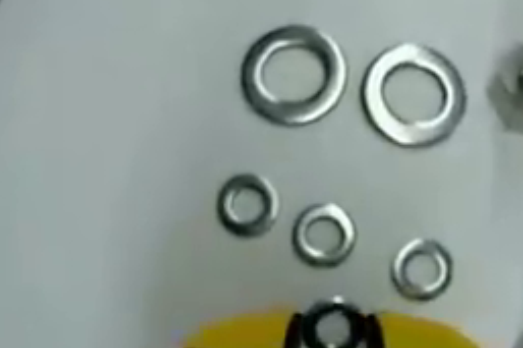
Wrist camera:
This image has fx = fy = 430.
The breadth of the small silver steel washer at (241,184) is about 2 cm.
The camera's distance to the small silver steel washer at (241,184) comes out to 13 cm.
